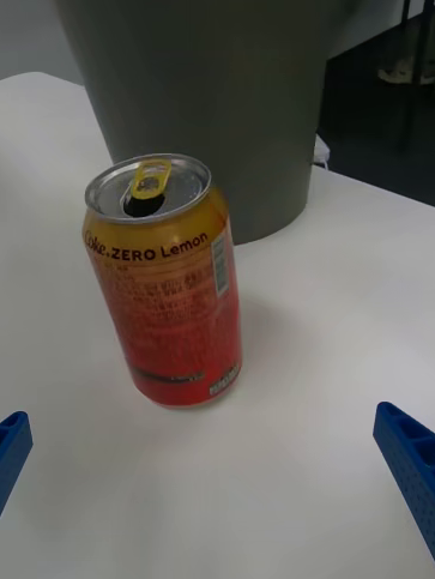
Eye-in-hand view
1. How far from the can @ (165, 281) is the surface at (122, 1)? Round it.
7 inches
2. How far from the surface at (92, 152) is the gray bin @ (211, 42)? Round it.
12 inches
3. How far from the surface at (152, 351) is the surface at (343, 62)? Round it.
116 inches
4. How far from the surface at (432, 62) is the surface at (251, 500)? Round it.
95 inches
5. Now determine: the surface at (152, 351) or the surface at (343, 62), which is farther from the camera?
The surface at (343, 62)
